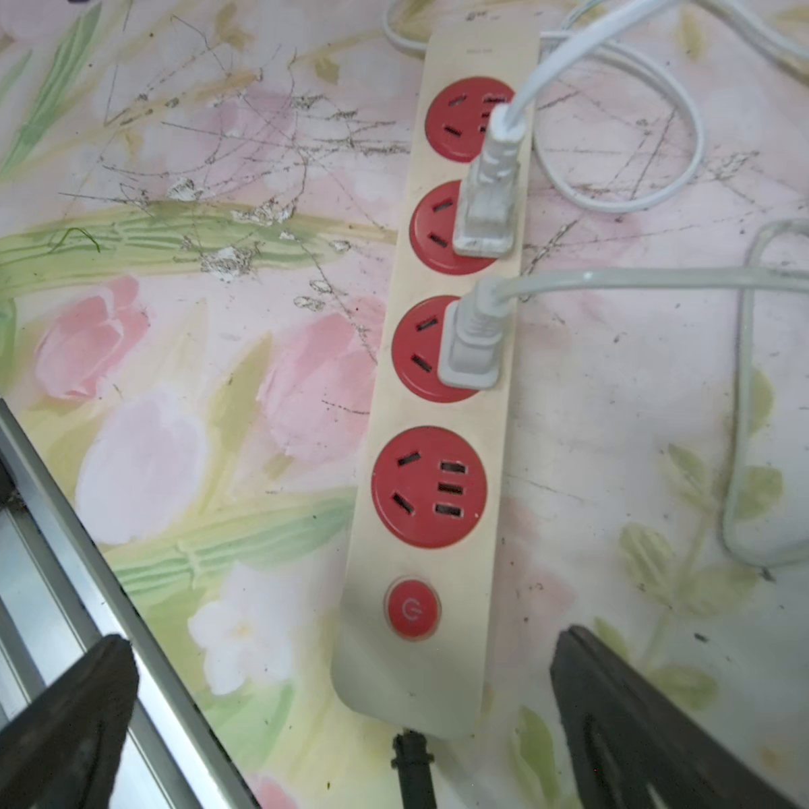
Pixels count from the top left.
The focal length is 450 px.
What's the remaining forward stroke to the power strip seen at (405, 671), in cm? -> 2.5 cm.
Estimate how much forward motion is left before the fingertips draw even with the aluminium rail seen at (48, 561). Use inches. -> 3.4 in.
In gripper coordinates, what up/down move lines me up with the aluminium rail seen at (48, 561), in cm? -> 6.5 cm down.
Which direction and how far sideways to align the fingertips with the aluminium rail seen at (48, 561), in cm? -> 13.2 cm left.
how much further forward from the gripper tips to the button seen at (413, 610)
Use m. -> 0.035 m.
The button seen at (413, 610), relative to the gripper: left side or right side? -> Right.
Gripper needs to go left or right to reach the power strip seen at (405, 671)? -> Right.
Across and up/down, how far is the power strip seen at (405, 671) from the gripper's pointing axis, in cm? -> 1.9 cm right; 4.3 cm down.
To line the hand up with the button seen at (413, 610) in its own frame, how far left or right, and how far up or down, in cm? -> 2.2 cm right; 3.0 cm down.
